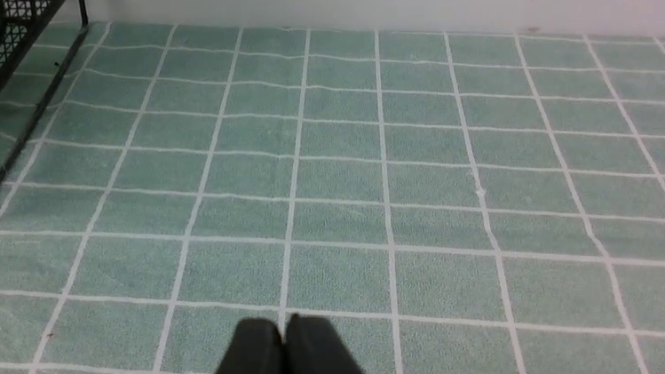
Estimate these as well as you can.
Q1. How far is the desk at pixel [427, 189] from where the picture was taken?
(A) 80 cm
(B) 44 cm
A1. B

Q2. Is point [251, 314] at a shallower depth than point [450, 35]?
(A) Yes
(B) No
A2. A

Q3. Point [596, 123] closer than 24 cm to the lens?
(A) No
(B) Yes
A3. A

Q4. Give me the range from the camera to point [272, 146].
(A) 19 cm
(B) 30 cm
(C) 46 cm
A4. C

Q5. How far away from the viewer does point [130, 352] sit?
(A) 33 cm
(B) 97 cm
(C) 56 cm
(D) 19 cm
A5. A

Q6. Which is closer to the camera if you compare point [197, 75] and point [230, 314]?
(A) point [197, 75]
(B) point [230, 314]
A6. B

